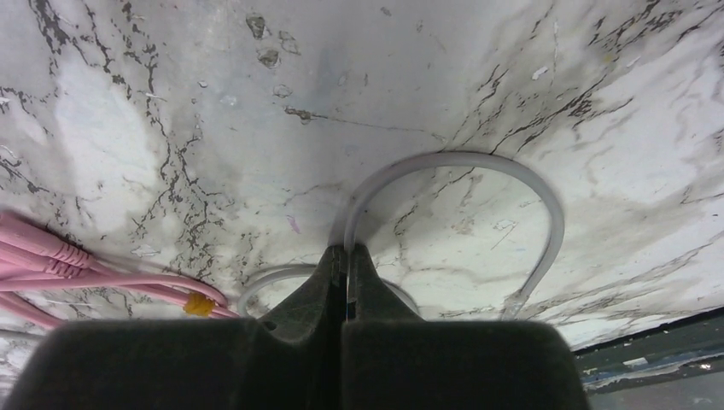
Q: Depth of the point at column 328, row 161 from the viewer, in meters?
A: 0.109m
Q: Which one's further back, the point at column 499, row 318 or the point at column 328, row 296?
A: the point at column 499, row 318
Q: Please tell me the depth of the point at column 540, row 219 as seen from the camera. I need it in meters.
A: 0.134m
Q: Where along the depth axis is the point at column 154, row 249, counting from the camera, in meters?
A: 0.148m
